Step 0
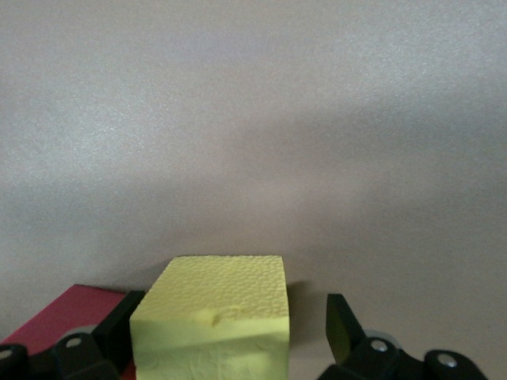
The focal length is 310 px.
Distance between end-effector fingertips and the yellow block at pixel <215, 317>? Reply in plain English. Close to 0.05 m.
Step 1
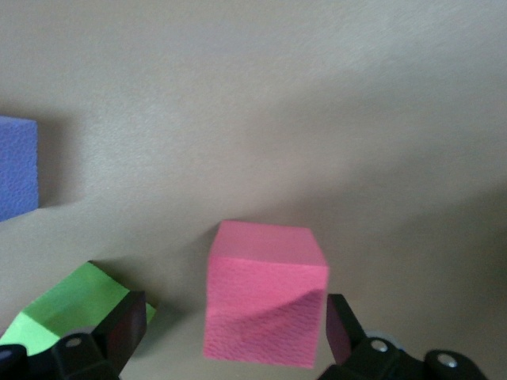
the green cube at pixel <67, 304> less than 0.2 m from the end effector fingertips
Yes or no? yes
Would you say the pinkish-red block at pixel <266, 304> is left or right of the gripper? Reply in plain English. right
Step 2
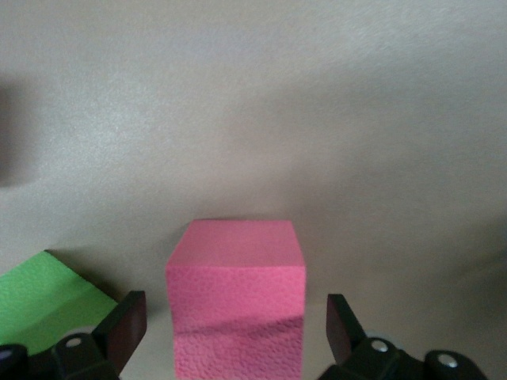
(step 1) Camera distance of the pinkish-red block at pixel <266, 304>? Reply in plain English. 0.15 m.
